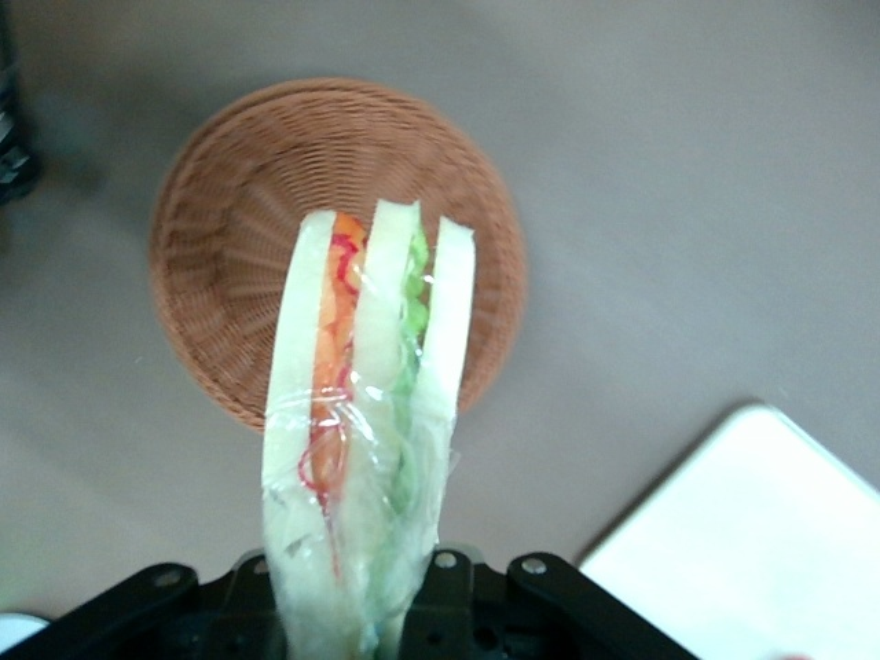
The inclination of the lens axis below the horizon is 75°.
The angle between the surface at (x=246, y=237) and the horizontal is 6°.
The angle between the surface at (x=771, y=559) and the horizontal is 0°.
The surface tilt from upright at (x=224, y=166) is 33°.
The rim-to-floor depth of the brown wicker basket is 54 mm.
